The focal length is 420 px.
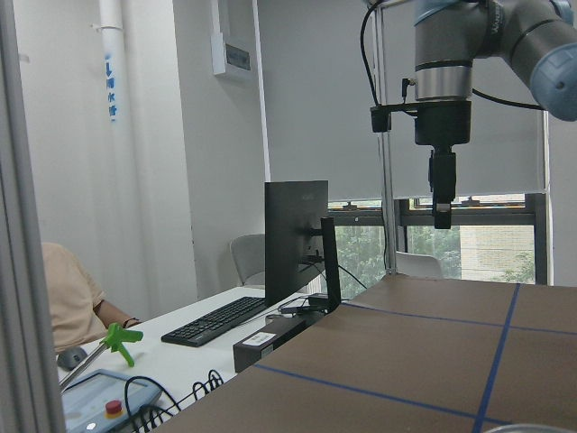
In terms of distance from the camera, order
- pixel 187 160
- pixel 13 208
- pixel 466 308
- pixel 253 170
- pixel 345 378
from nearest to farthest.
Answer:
pixel 13 208
pixel 345 378
pixel 466 308
pixel 187 160
pixel 253 170

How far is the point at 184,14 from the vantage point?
2296mm

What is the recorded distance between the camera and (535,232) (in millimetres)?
2365

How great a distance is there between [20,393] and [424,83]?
583mm

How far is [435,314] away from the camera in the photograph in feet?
3.307

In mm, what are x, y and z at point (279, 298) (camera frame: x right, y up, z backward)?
(-23, -209, -1097)

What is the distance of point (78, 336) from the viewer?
149.8 cm

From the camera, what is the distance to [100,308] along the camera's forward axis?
165.1cm

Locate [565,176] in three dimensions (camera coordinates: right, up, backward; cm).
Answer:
(142.9, 21.6, -215.0)

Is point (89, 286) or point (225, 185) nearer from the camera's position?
point (89, 286)

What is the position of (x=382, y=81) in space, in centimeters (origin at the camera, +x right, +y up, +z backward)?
(31.2, 45.4, -138.9)

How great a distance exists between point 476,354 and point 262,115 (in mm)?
2466

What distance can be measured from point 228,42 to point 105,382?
212.6cm

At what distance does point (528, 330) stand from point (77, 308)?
144.8 cm

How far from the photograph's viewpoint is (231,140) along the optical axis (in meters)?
2.629

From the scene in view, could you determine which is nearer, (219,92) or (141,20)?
(141,20)

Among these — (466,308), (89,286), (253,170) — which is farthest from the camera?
(253,170)

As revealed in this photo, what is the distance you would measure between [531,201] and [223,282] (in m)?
1.872

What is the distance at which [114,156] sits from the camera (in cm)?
238.5

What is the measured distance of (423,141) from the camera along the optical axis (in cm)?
57.1

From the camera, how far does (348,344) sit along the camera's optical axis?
867 mm

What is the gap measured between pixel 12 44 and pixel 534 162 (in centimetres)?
245.7
